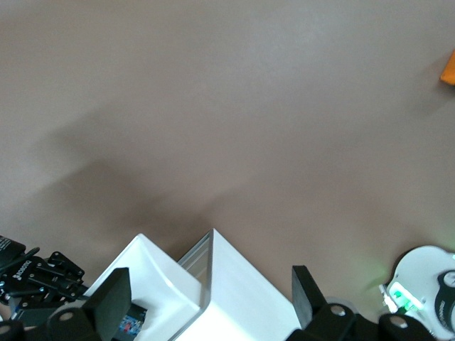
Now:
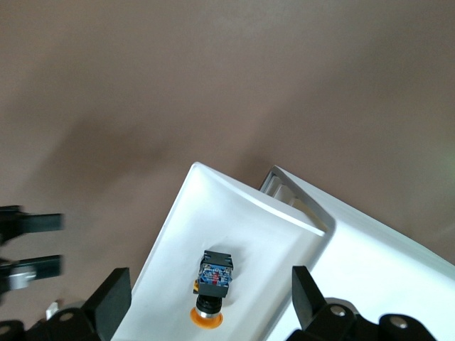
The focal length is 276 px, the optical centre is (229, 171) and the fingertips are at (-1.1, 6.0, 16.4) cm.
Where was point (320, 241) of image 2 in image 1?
[194, 315]
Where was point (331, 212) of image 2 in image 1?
[213, 292]
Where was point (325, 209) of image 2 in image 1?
[211, 288]
